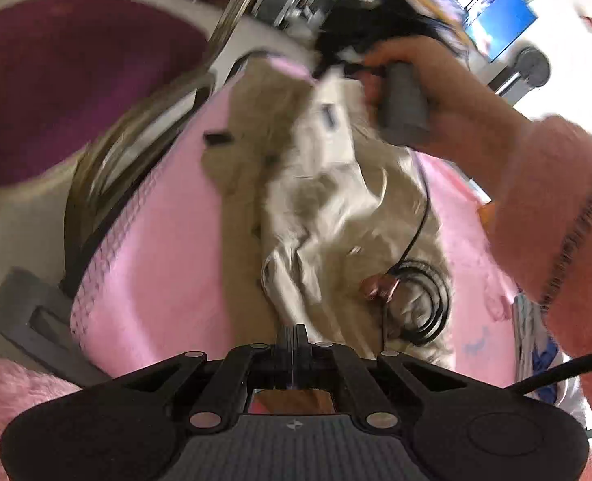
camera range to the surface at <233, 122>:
11.8 in.
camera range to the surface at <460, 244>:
17.6 in.
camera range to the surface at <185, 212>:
8.4 in.
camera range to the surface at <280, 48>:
68.7 in.
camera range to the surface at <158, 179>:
8.6 in.
